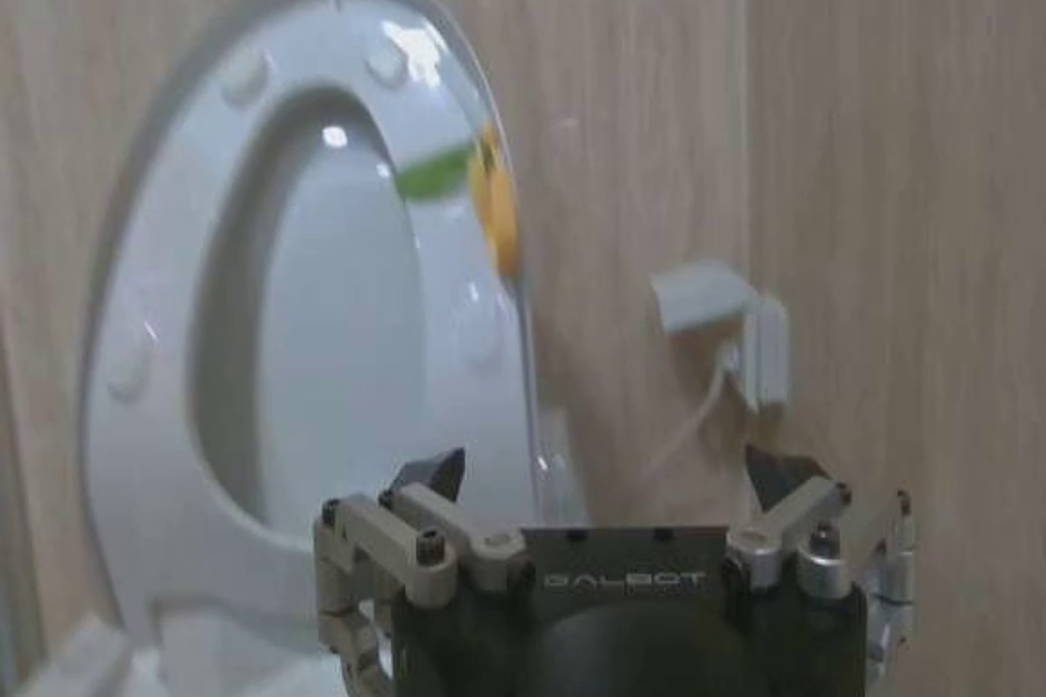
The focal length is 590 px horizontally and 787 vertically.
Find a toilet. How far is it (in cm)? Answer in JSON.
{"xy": [312, 323], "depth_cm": 53.5}
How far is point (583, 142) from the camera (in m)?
0.790
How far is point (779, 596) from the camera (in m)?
0.126
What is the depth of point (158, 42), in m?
0.757
